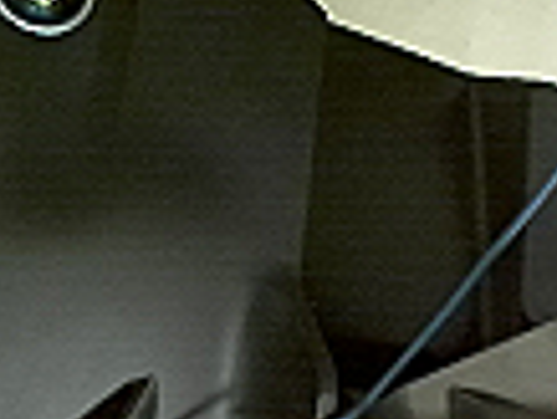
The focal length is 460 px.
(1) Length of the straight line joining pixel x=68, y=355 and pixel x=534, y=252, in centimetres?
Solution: 34.6 centimetres.
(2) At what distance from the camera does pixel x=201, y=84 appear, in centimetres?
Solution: 26.5 centimetres.
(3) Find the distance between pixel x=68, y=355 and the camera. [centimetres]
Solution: 22.4 centimetres.
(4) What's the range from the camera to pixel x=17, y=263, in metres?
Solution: 0.217 metres.
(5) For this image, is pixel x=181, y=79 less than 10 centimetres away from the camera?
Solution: No.
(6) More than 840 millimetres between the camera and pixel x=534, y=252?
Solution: No.
